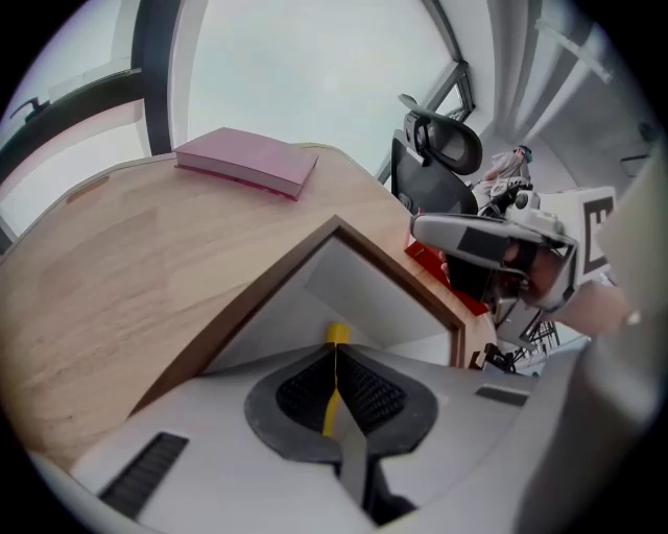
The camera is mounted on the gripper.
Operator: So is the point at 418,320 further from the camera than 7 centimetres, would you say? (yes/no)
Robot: Yes
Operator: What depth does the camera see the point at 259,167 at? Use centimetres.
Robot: The picture puts the point at 259,167 at a depth of 20.1 centimetres.
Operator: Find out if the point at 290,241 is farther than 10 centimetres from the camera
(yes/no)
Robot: Yes
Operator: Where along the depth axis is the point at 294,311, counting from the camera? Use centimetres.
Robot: Seen from the camera, the point at 294,311 lies at a depth of 15.1 centimetres.
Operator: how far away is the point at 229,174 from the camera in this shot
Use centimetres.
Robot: In camera coordinates, the point at 229,174 has a depth of 20.1 centimetres.
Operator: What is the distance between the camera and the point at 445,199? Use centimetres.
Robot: The point at 445,199 lies at roughly 41.8 centimetres from the camera.
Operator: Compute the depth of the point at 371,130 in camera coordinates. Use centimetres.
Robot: From where the picture was taken, the point at 371,130 is about 91.6 centimetres away.
